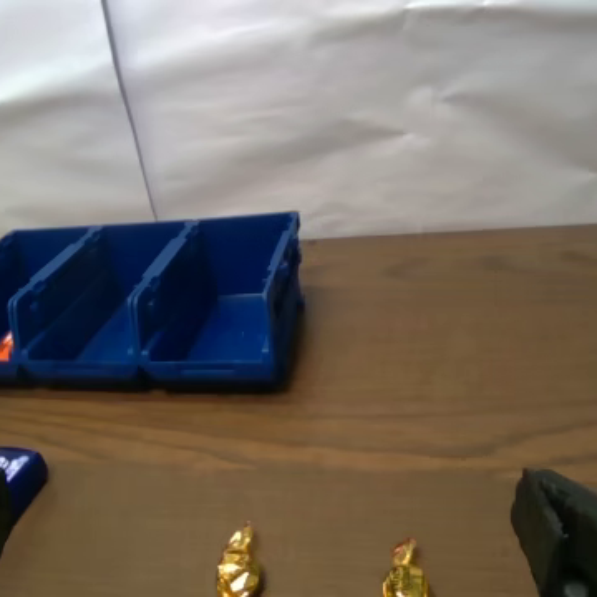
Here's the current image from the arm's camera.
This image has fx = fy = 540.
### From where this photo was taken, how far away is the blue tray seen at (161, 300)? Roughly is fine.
414 millimeters

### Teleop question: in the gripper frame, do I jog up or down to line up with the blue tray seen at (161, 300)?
down

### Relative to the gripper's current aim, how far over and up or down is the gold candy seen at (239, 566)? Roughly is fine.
left 16 millimeters, down 168 millimeters

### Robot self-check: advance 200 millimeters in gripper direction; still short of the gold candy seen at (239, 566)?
no

